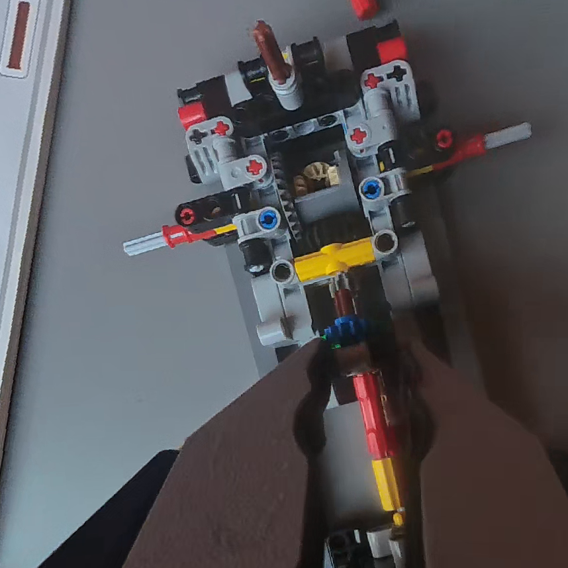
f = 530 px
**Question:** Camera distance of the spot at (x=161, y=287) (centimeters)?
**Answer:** Somewhere near 20.4cm.

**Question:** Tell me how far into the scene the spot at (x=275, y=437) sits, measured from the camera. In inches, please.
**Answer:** The camera is 3.7in from the spot at (x=275, y=437).

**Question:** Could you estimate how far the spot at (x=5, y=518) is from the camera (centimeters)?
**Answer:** 20.3cm or so.

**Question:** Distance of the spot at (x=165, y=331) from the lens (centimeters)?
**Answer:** 20.1cm, roughly.

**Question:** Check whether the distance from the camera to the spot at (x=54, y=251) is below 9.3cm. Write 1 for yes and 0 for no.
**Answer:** 0

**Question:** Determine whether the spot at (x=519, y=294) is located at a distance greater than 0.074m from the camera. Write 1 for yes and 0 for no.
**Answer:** 1

